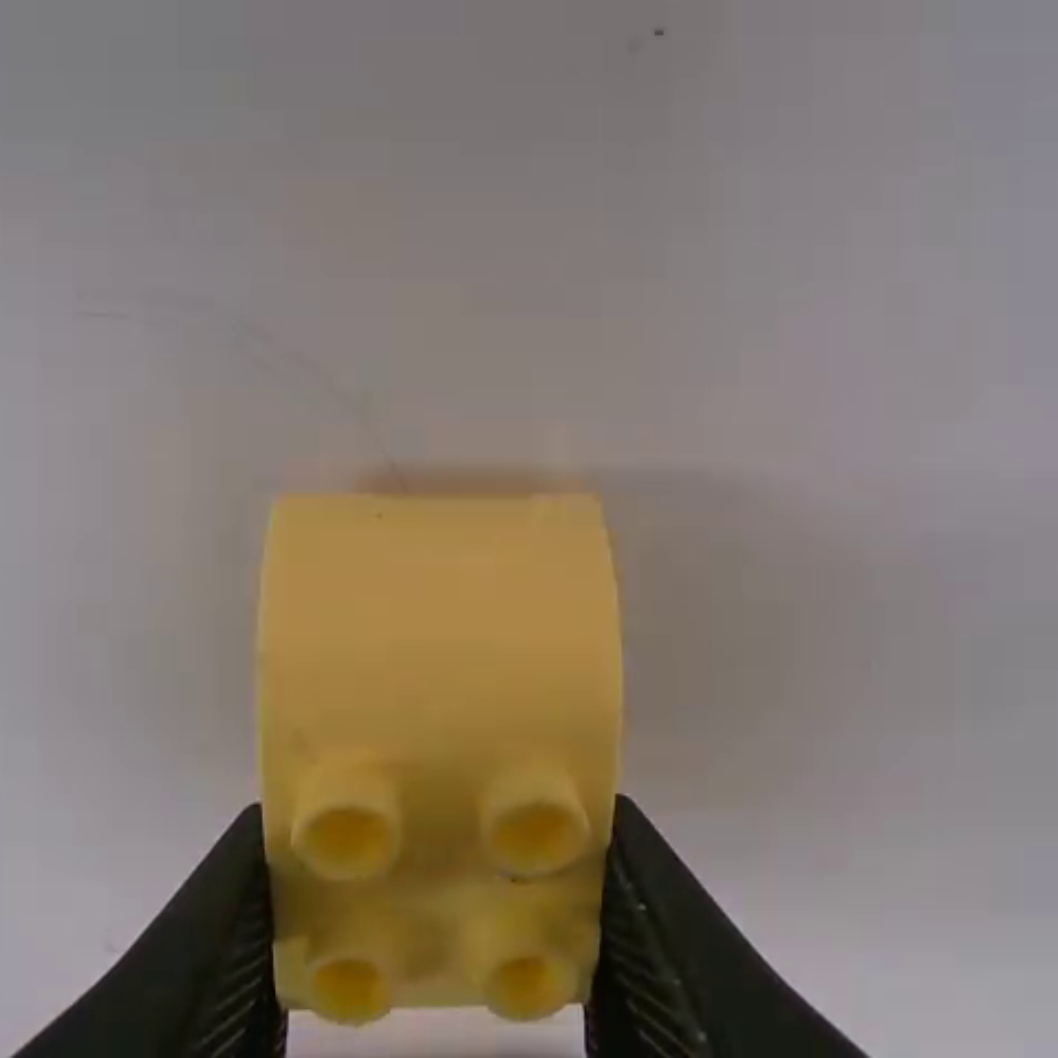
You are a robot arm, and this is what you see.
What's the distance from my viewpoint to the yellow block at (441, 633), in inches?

Its depth is about 3.1 inches.

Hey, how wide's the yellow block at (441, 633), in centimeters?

About 3.2 centimeters, judging by the image.

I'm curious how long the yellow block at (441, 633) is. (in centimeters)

That's around 5.0 centimeters.

